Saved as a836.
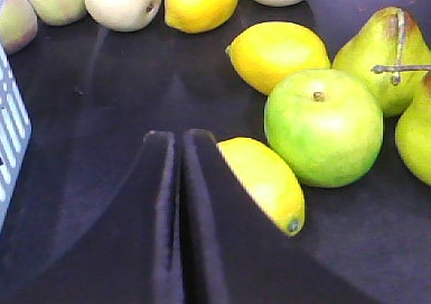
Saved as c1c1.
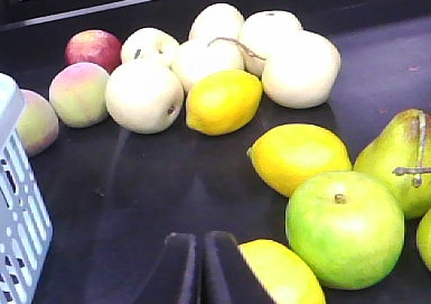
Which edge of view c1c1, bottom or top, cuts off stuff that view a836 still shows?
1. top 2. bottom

2

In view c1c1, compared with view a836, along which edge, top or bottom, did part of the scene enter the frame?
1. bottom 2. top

2

